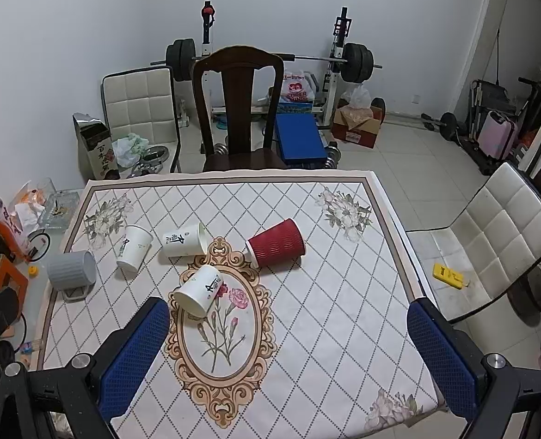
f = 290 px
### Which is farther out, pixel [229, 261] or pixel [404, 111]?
pixel [404, 111]

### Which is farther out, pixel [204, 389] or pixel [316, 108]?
pixel [316, 108]

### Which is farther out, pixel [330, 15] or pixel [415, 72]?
pixel [415, 72]

